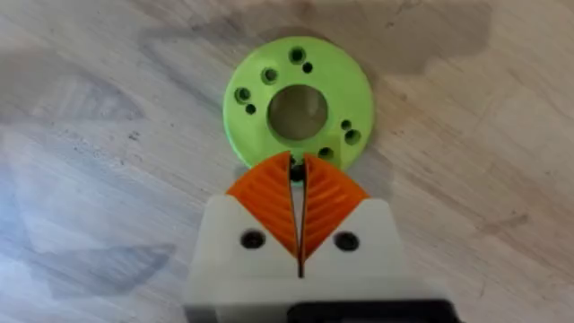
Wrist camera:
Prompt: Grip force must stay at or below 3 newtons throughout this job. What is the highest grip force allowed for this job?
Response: The highest grip force allowed is 3 newtons.

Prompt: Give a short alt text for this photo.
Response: Gripper fingers at a green ring

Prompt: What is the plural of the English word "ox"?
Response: Oxen

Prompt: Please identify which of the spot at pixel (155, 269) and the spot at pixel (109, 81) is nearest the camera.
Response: The spot at pixel (109, 81)

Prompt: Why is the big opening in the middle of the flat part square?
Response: The big opening in the middle is round, not square.

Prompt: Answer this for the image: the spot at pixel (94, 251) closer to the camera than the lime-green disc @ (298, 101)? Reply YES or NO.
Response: NO

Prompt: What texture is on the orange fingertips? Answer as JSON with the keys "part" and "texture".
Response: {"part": "orange fingertips", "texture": "parallel ridges"}

